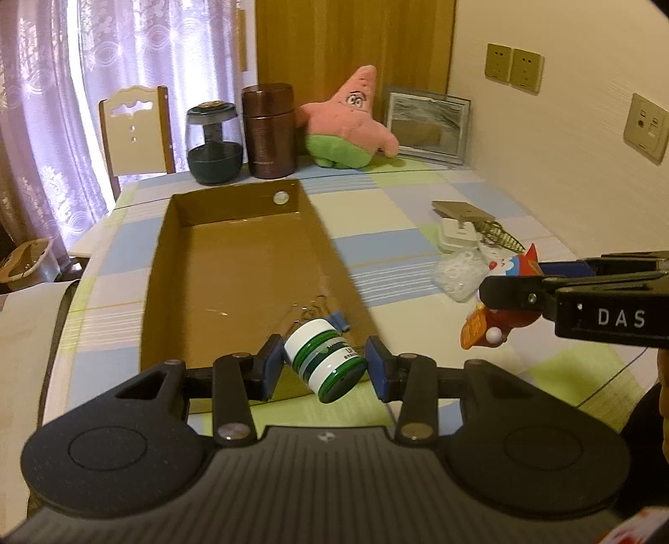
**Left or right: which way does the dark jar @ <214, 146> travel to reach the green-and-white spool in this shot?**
Right.

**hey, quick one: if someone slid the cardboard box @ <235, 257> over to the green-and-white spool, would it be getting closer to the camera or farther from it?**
Closer.

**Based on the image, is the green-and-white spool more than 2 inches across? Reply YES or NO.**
NO.

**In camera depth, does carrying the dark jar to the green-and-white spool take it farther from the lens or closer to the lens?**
Closer.

